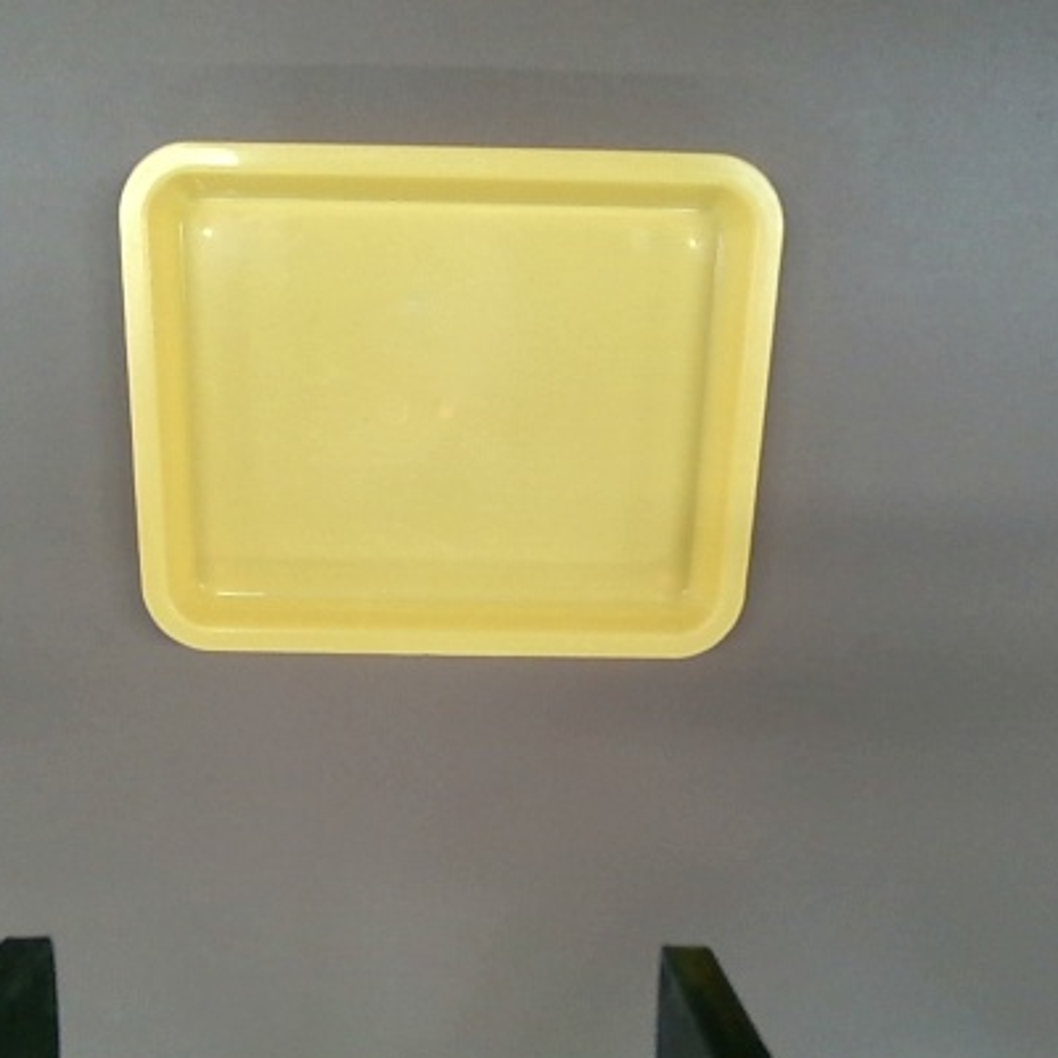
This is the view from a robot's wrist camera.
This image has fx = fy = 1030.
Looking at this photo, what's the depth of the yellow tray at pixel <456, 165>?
51.2 cm
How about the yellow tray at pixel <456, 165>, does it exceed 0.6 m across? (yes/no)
no
